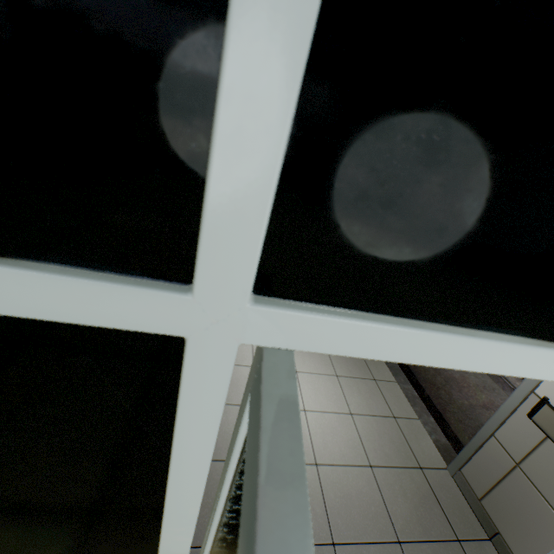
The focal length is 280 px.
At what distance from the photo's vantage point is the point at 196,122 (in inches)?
11.3

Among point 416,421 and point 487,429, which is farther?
point 416,421

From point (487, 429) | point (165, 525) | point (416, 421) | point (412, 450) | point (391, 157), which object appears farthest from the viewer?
point (416, 421)

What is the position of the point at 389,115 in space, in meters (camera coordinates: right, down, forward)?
(0.12, -0.18, 0.30)

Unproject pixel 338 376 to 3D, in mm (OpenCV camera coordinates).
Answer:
(720, 1169, 3268)

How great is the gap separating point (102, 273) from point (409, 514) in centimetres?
283

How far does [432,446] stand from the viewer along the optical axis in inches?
107

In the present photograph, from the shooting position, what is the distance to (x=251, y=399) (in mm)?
416

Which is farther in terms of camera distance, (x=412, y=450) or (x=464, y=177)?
(x=412, y=450)

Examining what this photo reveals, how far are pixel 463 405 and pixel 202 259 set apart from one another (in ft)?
13.6

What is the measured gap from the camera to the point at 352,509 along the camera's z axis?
206 cm

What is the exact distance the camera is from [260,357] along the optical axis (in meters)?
0.42

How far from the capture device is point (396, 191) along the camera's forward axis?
1.13 feet

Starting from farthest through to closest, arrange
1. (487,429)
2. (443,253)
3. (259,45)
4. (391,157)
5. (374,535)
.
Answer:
1. (487,429)
2. (374,535)
3. (443,253)
4. (391,157)
5. (259,45)

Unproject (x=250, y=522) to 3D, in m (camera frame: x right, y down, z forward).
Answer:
(-0.02, 0.22, 0.24)

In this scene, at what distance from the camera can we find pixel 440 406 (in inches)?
127

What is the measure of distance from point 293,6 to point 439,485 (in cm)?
326

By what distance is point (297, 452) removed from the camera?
0.29 m

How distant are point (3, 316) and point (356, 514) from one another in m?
2.55

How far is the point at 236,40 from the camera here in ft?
0.78

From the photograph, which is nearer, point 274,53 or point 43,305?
point 274,53

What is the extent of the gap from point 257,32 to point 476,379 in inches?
193

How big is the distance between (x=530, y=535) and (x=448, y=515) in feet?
1.61
